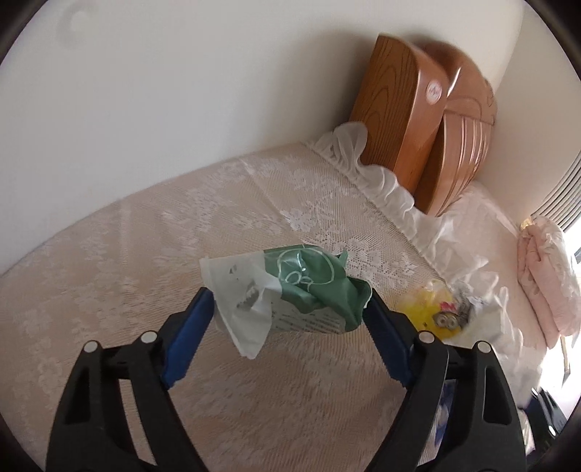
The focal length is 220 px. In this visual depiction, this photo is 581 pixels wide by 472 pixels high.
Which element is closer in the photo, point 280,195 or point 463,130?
point 280,195

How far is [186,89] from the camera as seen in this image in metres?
0.166

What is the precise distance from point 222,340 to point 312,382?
0.069 m

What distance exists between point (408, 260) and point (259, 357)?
6.65 inches

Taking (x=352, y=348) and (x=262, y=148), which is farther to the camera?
(x=262, y=148)

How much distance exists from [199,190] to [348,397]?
0.776ft

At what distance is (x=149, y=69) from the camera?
0.128 metres

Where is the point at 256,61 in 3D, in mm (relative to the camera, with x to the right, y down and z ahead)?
(-32, -183, 179)

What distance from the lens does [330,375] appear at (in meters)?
0.134

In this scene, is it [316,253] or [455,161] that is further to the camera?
[455,161]

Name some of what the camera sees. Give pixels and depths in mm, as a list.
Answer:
- bed cover (145, 254): 170 mm
- wooden headboard (429, 116): 235 mm
- yellow cartoon packet (435, 308): 142 mm

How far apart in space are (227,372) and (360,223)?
0.610 feet

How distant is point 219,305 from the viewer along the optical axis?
0.339 ft

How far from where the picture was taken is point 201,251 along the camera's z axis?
182 mm

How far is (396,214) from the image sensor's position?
9.25 inches

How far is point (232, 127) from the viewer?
9.11 inches

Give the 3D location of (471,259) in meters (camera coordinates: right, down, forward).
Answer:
(0.226, 0.028, 0.202)

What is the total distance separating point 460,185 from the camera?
523mm
